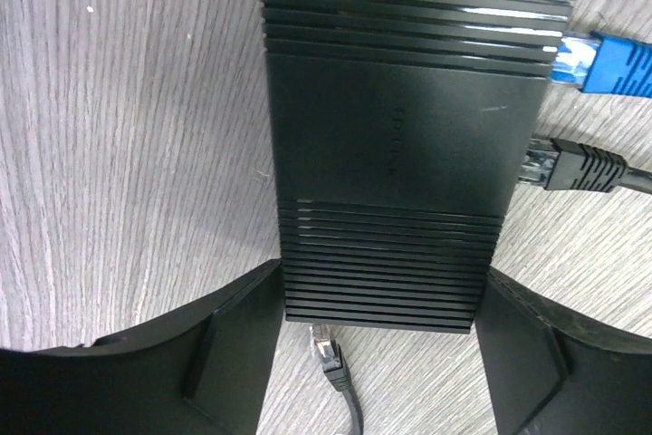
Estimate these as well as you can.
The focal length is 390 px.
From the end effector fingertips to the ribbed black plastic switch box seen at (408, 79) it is 3.1 inches.
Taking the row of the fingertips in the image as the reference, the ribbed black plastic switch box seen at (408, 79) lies above it.
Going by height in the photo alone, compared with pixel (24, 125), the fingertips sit lower.
